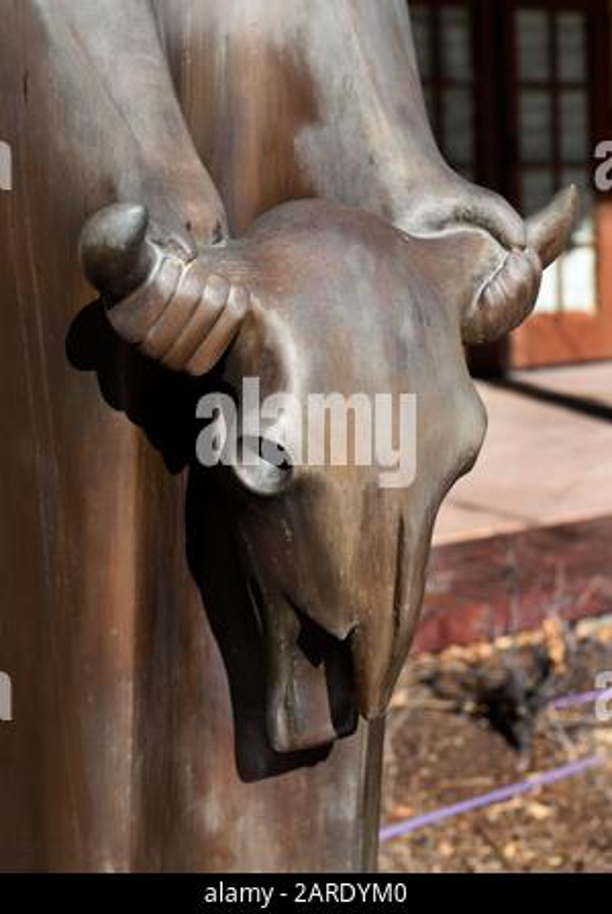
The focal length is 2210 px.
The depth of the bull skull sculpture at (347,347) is 1.97m.
